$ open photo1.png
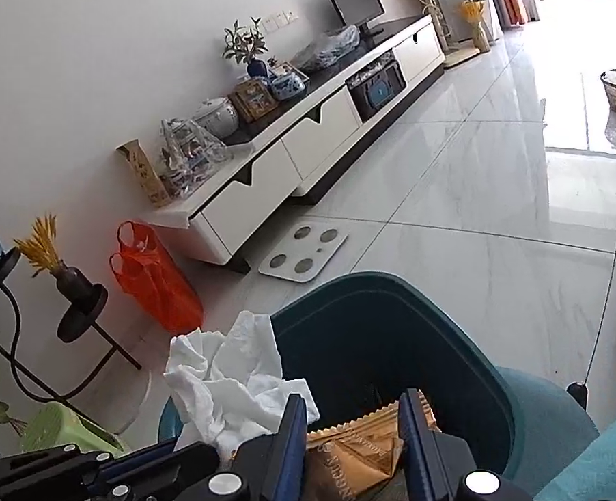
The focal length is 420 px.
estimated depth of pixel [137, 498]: 13.6 centimetres
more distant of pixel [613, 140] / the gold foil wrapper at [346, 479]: pixel [613, 140]
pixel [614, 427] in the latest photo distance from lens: 10.6 centimetres
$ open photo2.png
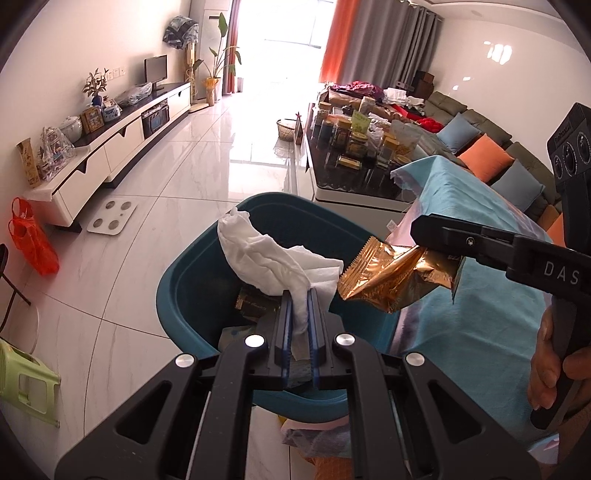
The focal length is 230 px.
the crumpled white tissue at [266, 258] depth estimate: 12.1 centimetres
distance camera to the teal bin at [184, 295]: 18.4 centimetres
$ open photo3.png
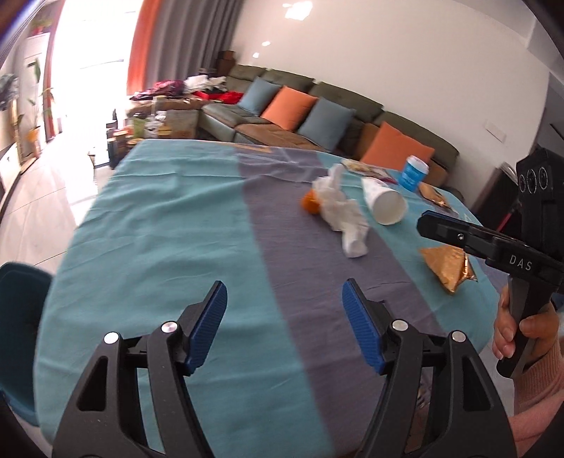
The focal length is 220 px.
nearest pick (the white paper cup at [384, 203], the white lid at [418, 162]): the white paper cup
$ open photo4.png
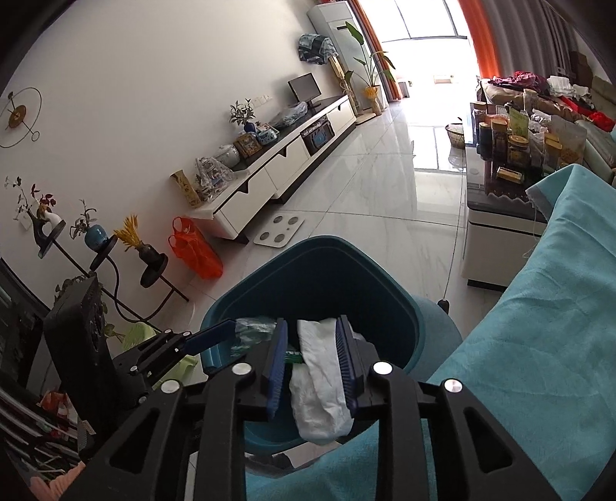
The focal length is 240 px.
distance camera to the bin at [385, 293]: 21.8 centimetres
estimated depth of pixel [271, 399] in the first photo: 20.6 centimetres
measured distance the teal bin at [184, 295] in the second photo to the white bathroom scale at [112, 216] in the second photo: 131.0 centimetres
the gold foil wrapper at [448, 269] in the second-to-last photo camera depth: 21.3 centimetres
